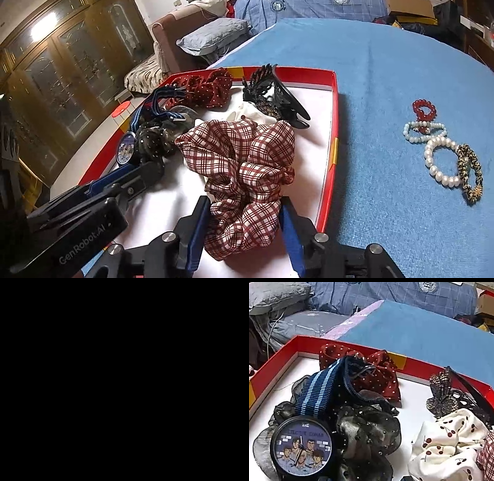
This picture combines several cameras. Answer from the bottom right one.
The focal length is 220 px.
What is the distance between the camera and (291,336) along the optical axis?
1.301 metres

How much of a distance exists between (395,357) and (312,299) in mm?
1629

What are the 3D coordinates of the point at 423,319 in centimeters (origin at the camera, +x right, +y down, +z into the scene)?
(13.4, -16.4, 55.9)

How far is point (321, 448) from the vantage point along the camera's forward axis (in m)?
0.125

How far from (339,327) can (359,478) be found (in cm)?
32.8

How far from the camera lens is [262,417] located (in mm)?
176

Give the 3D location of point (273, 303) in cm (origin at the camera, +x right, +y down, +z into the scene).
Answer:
(-63.2, -54.2, 130.8)

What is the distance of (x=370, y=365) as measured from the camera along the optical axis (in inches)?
7.57

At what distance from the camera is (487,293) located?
53.96 inches

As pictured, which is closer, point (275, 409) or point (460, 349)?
point (275, 409)

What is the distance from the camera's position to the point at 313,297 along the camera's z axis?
5.479 feet

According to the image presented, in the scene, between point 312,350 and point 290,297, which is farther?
point 290,297

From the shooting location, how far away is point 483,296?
1.215 meters

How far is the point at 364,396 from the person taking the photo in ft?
0.528

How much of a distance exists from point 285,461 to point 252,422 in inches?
2.91

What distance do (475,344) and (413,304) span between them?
3.720 ft

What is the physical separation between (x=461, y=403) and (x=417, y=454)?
74mm

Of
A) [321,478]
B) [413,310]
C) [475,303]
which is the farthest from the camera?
[475,303]

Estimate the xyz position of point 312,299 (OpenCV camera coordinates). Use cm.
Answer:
(-46.1, -67.9, 167.5)

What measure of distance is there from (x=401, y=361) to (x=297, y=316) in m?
1.398

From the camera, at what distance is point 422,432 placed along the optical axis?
159 mm

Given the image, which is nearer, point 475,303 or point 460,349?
point 460,349

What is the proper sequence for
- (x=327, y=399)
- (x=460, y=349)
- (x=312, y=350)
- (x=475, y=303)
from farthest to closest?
(x=475, y=303), (x=460, y=349), (x=312, y=350), (x=327, y=399)
